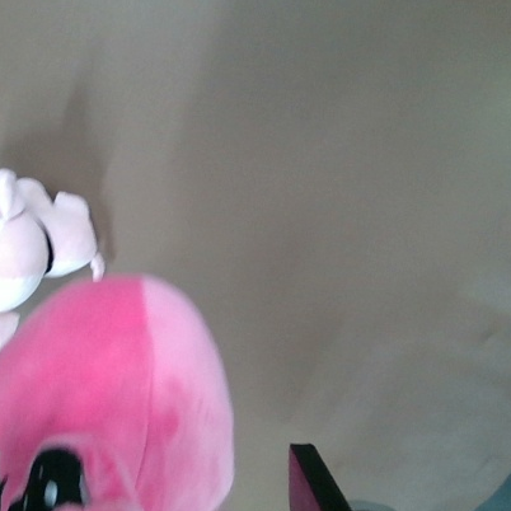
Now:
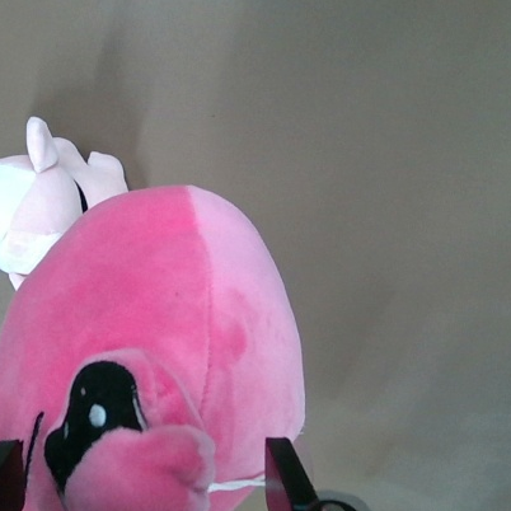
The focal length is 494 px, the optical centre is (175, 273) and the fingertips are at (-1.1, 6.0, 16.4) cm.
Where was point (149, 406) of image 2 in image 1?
[92, 484]
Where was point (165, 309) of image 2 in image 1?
[114, 396]
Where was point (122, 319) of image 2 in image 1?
[78, 403]
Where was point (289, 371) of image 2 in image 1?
[216, 446]
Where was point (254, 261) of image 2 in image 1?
[193, 348]
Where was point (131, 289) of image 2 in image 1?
[88, 376]
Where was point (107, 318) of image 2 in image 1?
[66, 401]
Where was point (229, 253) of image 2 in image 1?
[171, 344]
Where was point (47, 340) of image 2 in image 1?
[15, 414]
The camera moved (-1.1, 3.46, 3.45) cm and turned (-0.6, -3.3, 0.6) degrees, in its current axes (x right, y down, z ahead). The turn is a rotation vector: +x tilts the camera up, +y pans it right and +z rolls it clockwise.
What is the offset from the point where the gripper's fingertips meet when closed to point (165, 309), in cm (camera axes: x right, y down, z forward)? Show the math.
Match in image 1: (114, 396)
Lens distortion: small
With the camera's turn undone = (114, 396) rotated by (0.6, 3.3, -0.6) degrees = (144, 390)
Disparity in y = 390 − 309 = 81 px
Pixels from centre = 390 − 273 = 117 px
Depth = (focal length × move down − pixels from centre × move ahead) ÷ disparity = (494 × 3.46 − 117 × 3.45) ÷ 81 = (1709.24 − 403.65) ÷ 81 = 1305.59 ÷ 81 = 16.1 cm
Right of the camera = (x − centre x) × depth ÷ focal length = (165 − 175) × 16.1 ÷ 494 = -0.3 cm
Down from the camera = (y − centre y) × depth ÷ focal length = (309 − 273) × 16.1 ÷ 494 = 1.2 cm
From the fingertips = (right, down, depth) − fingertips = (-0.3, 1.2, 16.1) − (-1.1, 6.0, 16.4) = (0.8, -4.8, -0.3) cm
Is that point where the fingertips would close? no
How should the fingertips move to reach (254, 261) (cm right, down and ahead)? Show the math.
Match in image 1: (193, 348)
Lens distortion: small
With the camera's turn undone = (193, 348) rotated by (0.6, 3.3, -0.6) degrees = (222, 343)
Disparity in y = 343 − 261 = 82 px
Pixels from centre = 343 − 273 = 70 px
Depth = (focal length × move down − pixels from centre × move ahead) ÷ disparity = (494 × 3.46 − 70 × 3.45) ÷ 82 = (1709.24 − 241.5) ÷ 82 = 1467.74 ÷ 82 = 17.9 cm
Right of the camera = (x − centre x) × depth ÷ focal length = (254 − 175) × 17.9 ÷ 494 = 2.9 cm
Down from the camera = (y − centre y) × depth ÷ focal length = (261 − 273) × 17.9 ÷ 494 = -0.4 cm
From the fingertips = (right, down, depth) − fingertips = (2.9, -0.4, 17.9) − (-1.1, 6.0, 16.4) = (4.0, -6.4, 1.5) cm
Is that point where the fingertips would close? no
